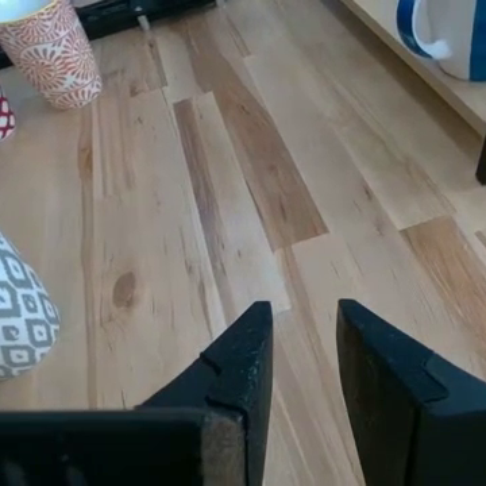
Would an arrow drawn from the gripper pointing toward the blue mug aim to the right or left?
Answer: right
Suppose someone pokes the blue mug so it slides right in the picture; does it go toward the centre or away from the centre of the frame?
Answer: away from the centre
